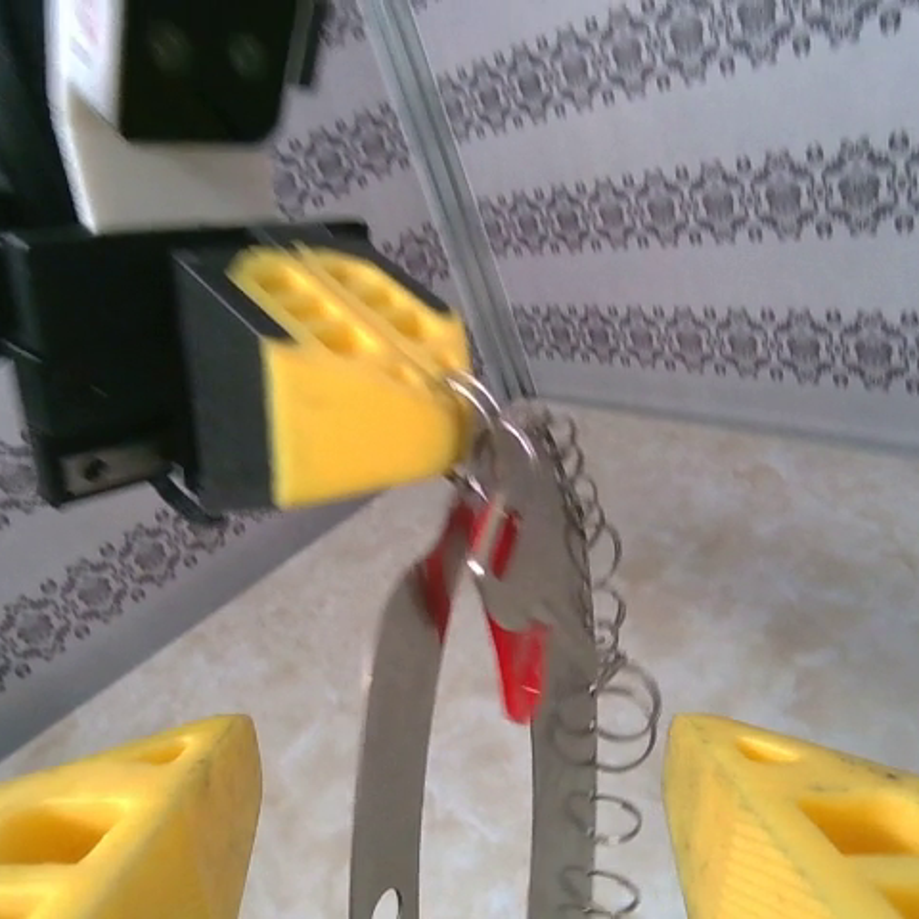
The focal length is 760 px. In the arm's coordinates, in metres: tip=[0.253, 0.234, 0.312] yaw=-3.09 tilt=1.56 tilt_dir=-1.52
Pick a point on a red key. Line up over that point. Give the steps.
Red key: at (519, 667)
Spot straight below the gripper: below the picture
Error right in the picture ≈ 0.001 m
Error up in the picture ≈ 0.047 m
Picture right, in the arm's axes = (cos(yaw), sin(yaw)) = (cos(-3.09), sin(-3.09)) = (-0.999, -0.052)
Picture up, in the arm's axes = (-sin(yaw), cos(yaw)) = (0.052, -0.999)
Move = error right × picture right + error up × picture up = 0.001 × (-0.999, -0.052) + 0.047 × (0.052, -0.999) = (0.001, -0.047) m
Goal = tip + move = (0.253, 0.234) + (0.001, -0.047) = (0.254, 0.187) m
Distance to move = √(0.001² + (-0.047)²) = 0.047 m
Already lined up (within 0.02 m)? 0.047 ≥ 0.02, so no
